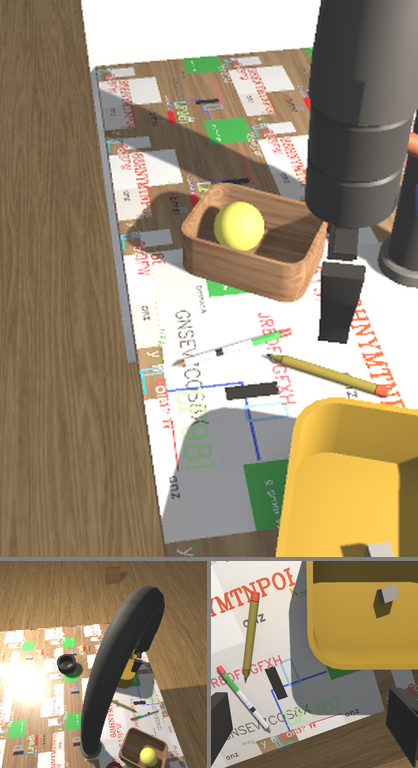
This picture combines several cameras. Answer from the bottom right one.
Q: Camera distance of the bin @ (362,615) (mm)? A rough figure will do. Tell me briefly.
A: 313 millimetres.
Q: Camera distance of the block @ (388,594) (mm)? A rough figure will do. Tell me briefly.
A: 286 millimetres.
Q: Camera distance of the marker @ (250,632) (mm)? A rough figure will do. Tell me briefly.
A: 311 millimetres.
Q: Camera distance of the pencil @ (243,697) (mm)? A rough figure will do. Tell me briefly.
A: 344 millimetres.
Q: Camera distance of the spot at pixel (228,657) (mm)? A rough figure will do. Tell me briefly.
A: 334 millimetres.
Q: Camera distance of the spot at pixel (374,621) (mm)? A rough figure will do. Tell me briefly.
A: 316 millimetres.
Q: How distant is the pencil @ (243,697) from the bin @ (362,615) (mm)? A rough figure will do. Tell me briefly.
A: roughly 238 millimetres
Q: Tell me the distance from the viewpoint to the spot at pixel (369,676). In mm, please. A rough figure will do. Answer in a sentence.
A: The camera is 343 millimetres from the spot at pixel (369,676).
